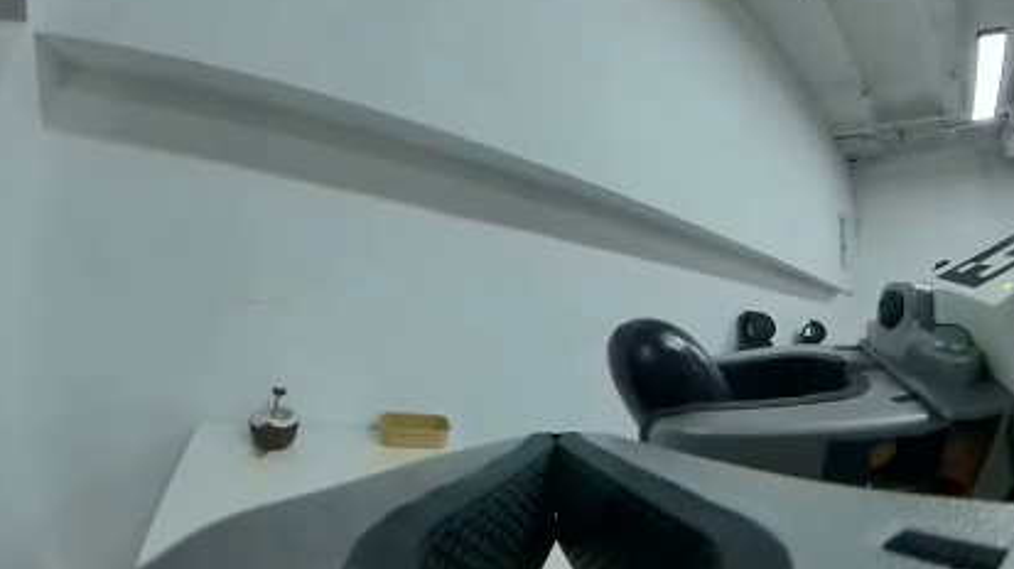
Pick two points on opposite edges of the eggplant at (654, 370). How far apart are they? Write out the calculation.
True span ≈ 3.7 cm
Edge pixels: (616, 389), (703, 348)
Span in the image = √((703 - 616)² + (389 - 348)²) = 96 px
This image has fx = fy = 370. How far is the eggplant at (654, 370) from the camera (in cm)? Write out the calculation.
Depth = focal length × true span / span in the image = 370 × 3.7 / 96 = 14.3 cm
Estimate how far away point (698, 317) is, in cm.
169.4
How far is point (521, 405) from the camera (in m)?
1.10
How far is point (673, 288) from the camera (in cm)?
157.8
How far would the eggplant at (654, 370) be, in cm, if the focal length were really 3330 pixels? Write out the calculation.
Depth = focal length × true span / span in the image = 3330 × 3.7 / 96 = 128.3 cm
